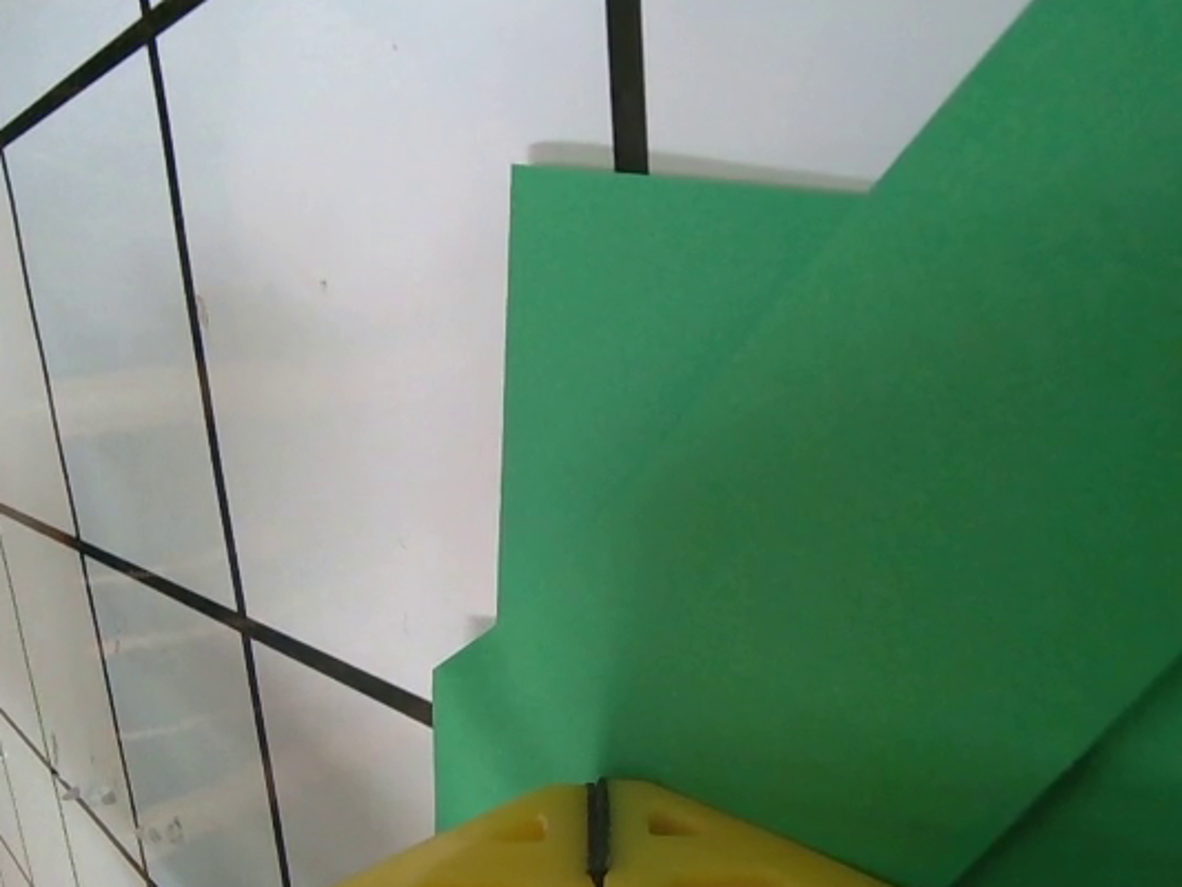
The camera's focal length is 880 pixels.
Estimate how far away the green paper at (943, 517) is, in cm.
5.9
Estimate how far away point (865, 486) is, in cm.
6.4
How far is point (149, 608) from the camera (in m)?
0.199
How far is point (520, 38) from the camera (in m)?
0.082
